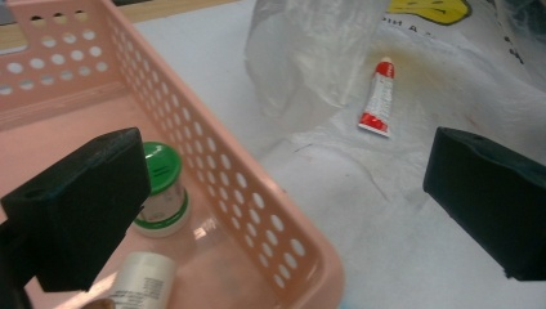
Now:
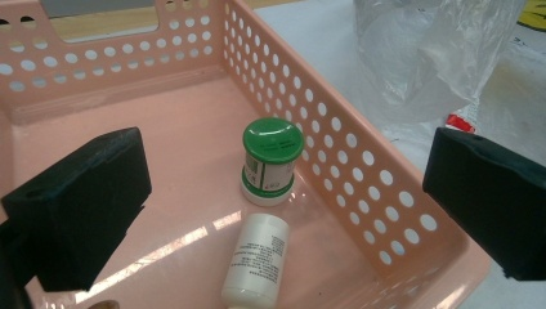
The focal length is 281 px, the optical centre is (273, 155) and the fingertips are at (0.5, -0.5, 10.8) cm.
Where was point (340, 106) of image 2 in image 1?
[209, 126]
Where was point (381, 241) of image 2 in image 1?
[272, 264]
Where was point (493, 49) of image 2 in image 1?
[355, 53]
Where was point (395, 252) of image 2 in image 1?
[284, 276]
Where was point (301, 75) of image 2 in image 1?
[176, 93]
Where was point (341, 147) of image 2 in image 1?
[221, 168]
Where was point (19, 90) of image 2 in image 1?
out of view
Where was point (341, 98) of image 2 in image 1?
[214, 117]
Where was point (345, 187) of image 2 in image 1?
[234, 209]
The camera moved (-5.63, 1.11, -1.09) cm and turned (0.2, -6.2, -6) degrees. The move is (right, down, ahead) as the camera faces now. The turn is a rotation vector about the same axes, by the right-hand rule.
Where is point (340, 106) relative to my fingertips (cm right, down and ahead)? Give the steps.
In image 1: (209, 126)
Lens distortion: small
Corrected for the turn = (209, 126) rotated by (-0.2, 6.2, 6) degrees = (244, 123)
Shift in x = 244 - 340 = -96 px
Pixels from centre = 244 - 273 = -29 px
Depth = (focal length * move right - pixels from centre * move ahead) / shift = (281 * (-5.63) - (-29) * (-1.09)) / (-96) = (-1582.03 - 31.61) / (-96) = -1613.64 / (-96) = 16.8 cm
Right of the camera = (x - centre x) * depth / focal length = (340 - 273) * 16.8 / 281 = 4.0 cm
Down from the camera = (y - centre y) * depth / focal length = (106 - 155) * 16.8 / 281 = -2.9 cm
From the fingertips = (right, down, depth) - fingertips = (4.0, -2.9, 16.8) - (0.5, -0.5, 10.8) = (3.5, -2.4, 6.0) cm
Would the fingertips close on that exact spot? no
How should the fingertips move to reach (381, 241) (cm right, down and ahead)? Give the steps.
In image 1: (272, 264)
Lens distortion: small
Corrected for the turn = (272, 264) rotated by (-0.2, 6.2, 6) degrees = (291, 266)
Shift in x = 291 - 381 = -90 px
Pixels from centre = 291 - 273 = 18 px
Depth = (focal length * move right - pixels from centre * move ahead) / shift = (281 * (-5.63) - 18 * (-1.09)) / (-90) = (-1582.03 - (-19.62)) / (-90) = -1562.41 / (-90) = 17.4 cm
Right of the camera = (x - centre x) * depth / focal length = (381 - 273) * 17.4 / 281 = 6.7 cm
Down from the camera = (y - centre y) * depth / focal length = (241 - 155) * 17.4 / 281 = 5.3 cm
From the fingertips = (right, down, depth) - fingertips = (6.7, 5.3, 17.4) - (0.5, -0.5, 10.8) = (6.2, 5.8, 6.6) cm
Would the fingertips close on that exact spot? no
